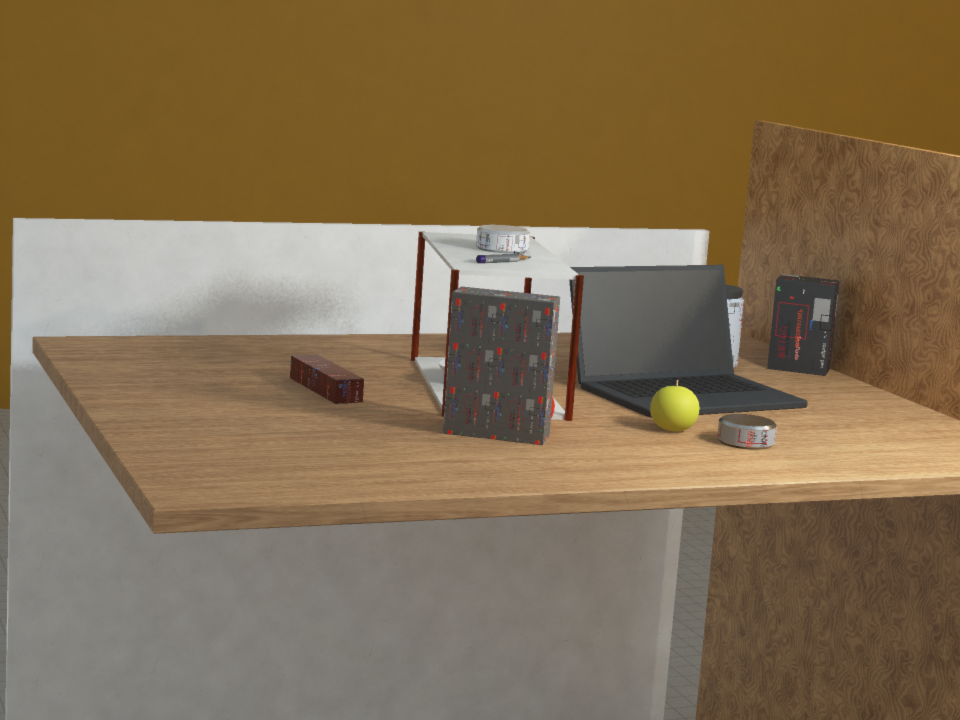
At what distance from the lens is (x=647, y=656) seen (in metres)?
3.874

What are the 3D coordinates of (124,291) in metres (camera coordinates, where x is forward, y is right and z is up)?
(3.287, -0.651, 0.125)

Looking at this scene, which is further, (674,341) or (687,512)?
(687,512)

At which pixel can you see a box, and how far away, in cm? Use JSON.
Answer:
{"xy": [327, 379], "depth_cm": 274.4}

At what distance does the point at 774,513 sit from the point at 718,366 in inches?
19.16

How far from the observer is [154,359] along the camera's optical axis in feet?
9.666

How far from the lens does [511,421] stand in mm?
2563

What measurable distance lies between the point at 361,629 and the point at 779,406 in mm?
1120

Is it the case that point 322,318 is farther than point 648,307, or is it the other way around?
point 322,318

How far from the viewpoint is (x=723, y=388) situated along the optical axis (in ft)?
9.725

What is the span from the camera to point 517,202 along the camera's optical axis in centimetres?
625.8

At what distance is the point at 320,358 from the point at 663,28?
3618mm

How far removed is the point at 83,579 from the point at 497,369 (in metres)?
1.195

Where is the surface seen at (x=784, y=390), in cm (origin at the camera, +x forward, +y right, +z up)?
(304.5, 51.7, -5.2)

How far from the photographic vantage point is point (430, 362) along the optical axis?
3.040 m

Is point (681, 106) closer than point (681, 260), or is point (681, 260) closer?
point (681, 260)

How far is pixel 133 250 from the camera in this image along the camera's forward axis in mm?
3277

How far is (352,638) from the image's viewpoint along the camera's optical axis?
141.97 inches
